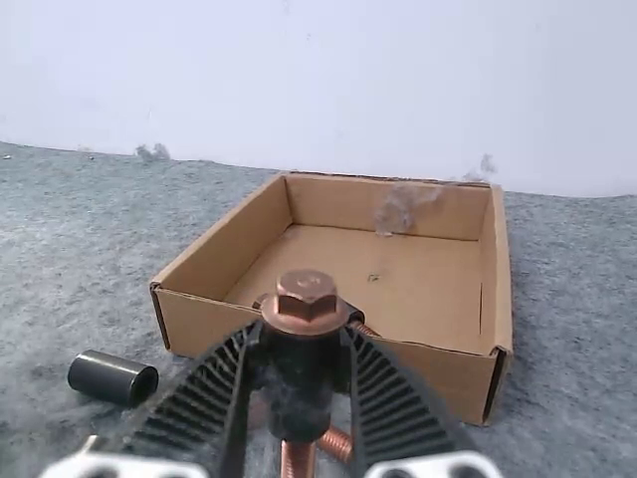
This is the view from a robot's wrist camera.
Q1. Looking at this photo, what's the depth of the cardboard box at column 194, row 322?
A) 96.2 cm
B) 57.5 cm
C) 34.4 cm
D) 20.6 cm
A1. D)

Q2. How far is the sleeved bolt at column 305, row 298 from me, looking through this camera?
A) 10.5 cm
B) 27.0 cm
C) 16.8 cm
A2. A)

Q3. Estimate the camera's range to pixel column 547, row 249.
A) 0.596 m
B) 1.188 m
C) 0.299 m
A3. C)

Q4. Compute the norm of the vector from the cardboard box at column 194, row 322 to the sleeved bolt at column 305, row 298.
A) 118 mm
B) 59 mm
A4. A)

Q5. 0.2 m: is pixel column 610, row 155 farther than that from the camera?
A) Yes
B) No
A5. A)

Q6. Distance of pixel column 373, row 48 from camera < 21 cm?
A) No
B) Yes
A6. A)

